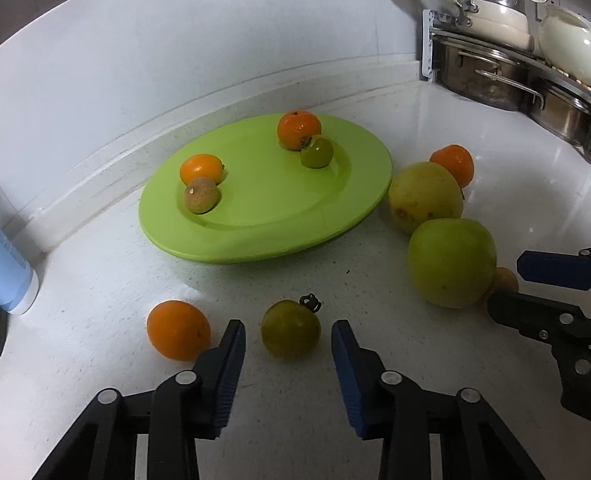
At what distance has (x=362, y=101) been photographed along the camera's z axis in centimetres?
36.6

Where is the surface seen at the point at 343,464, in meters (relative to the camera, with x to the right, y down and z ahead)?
(0.022, 0.097, 0.087)

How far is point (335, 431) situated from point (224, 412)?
0.195 feet

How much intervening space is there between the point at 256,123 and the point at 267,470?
31.5 cm

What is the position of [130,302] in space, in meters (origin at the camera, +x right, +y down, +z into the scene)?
(-0.115, 0.042, 0.161)

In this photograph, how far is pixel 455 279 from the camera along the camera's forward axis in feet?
0.355

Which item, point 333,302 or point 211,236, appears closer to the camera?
point 333,302

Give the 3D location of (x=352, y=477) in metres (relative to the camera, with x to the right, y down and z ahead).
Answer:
(0.026, 0.101, 0.082)

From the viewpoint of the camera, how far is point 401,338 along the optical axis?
0.414 ft

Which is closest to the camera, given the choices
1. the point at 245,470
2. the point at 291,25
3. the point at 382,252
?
the point at 245,470

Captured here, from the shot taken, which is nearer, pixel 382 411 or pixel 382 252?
pixel 382 411

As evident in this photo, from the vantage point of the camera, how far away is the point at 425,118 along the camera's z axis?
31.4 cm

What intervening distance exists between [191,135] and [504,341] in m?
0.342

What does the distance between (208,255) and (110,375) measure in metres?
0.102

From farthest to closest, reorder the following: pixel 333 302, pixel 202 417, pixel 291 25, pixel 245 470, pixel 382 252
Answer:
pixel 291 25, pixel 382 252, pixel 333 302, pixel 245 470, pixel 202 417

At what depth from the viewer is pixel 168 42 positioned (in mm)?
211

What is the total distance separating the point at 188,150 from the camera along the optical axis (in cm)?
26.7

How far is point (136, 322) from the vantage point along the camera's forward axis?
150mm

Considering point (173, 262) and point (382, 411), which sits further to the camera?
point (173, 262)

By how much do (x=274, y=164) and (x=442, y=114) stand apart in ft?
0.897

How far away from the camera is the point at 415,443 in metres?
0.047

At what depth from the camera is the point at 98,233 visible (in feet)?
0.738

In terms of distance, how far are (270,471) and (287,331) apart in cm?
6.8
